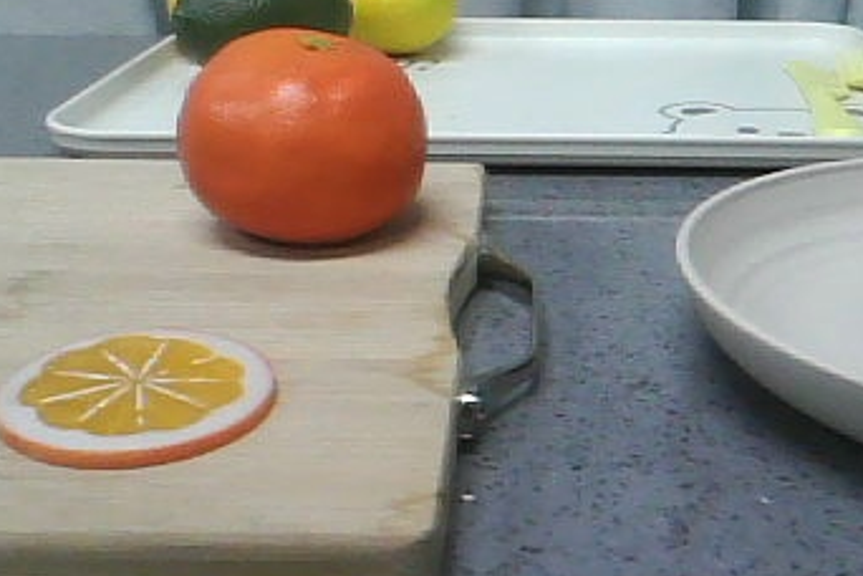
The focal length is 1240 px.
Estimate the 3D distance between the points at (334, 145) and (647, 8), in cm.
46.8
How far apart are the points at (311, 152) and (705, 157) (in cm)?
19.2
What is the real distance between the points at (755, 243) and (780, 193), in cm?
2.3
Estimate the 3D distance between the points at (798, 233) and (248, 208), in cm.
16.5
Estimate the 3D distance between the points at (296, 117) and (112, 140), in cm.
18.0
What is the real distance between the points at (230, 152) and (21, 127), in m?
0.508
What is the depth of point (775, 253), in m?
0.371
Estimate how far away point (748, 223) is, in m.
0.371
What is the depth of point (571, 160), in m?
0.481
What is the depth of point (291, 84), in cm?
33.1
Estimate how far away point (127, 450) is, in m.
0.239
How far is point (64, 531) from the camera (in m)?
0.220
